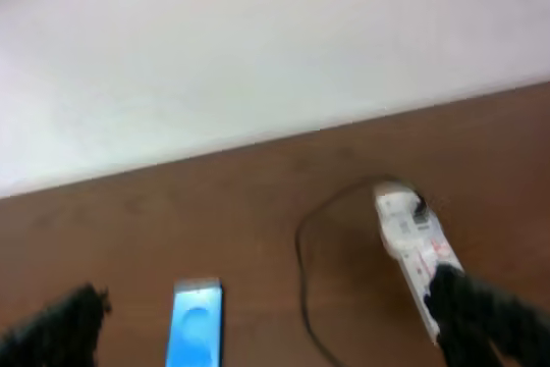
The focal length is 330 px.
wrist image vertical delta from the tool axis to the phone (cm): down: 28.3
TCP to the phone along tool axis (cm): 24.9
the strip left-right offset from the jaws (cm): right: 18.9
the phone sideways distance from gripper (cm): left: 7.6
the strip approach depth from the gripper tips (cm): 26.4
